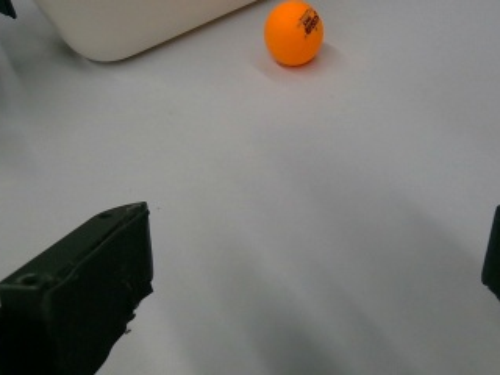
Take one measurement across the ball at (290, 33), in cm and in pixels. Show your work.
Real span ≈ 3.8 cm
Edges: (264, 33), (322, 33)
Apparent span = 322 - 264 = 58 px
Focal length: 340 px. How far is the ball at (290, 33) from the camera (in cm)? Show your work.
Depth = focal length × real span / apparent span = 340 × 3.8 / 58 = 22.3 cm
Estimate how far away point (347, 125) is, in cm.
20.4
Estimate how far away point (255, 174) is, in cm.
18.7
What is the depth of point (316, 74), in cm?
23.6
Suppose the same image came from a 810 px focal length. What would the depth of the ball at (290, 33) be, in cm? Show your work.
Depth = focal length × real span / apparent span = 810 × 3.8 / 58 = 53.1 cm
